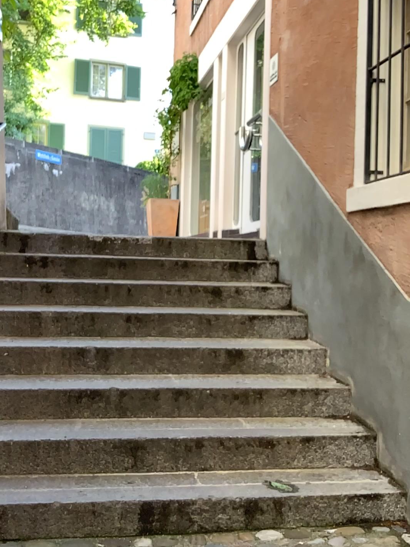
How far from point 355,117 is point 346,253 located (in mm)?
747

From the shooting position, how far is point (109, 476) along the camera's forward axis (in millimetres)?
2777

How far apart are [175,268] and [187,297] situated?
379 millimetres

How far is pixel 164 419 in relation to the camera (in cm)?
315

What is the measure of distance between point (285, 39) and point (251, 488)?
131 inches

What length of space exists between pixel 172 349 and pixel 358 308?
1.08m

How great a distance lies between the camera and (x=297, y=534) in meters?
2.63

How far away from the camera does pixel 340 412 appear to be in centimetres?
334

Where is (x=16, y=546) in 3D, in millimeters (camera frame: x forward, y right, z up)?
(2445, -731, -1056)

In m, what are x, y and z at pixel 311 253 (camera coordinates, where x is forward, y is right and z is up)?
(3.99, 0.68, 0.13)

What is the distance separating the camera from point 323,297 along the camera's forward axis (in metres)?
3.79

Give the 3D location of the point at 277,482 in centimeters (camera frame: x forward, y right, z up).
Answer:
(282, 32, -92)

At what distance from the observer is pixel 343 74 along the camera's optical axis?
3551 mm

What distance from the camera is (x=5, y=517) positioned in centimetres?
251

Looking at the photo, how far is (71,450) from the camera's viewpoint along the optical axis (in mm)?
2872

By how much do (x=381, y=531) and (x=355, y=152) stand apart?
1865mm

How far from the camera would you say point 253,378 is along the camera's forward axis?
346cm

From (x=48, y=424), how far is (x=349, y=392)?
160 cm
